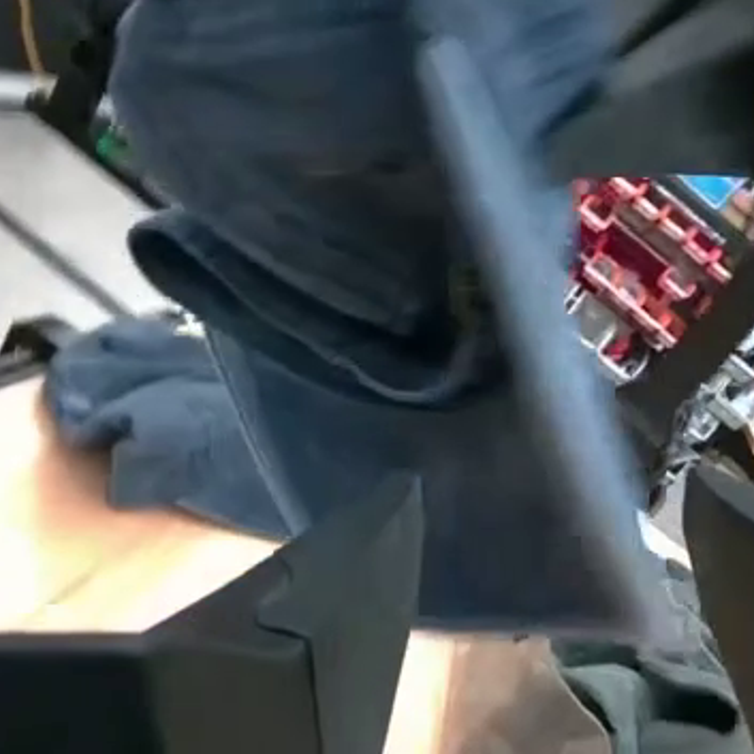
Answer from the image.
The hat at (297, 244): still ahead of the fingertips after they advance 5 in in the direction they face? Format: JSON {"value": false}
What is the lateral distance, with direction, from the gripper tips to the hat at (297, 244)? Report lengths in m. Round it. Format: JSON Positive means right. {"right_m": -0.05}
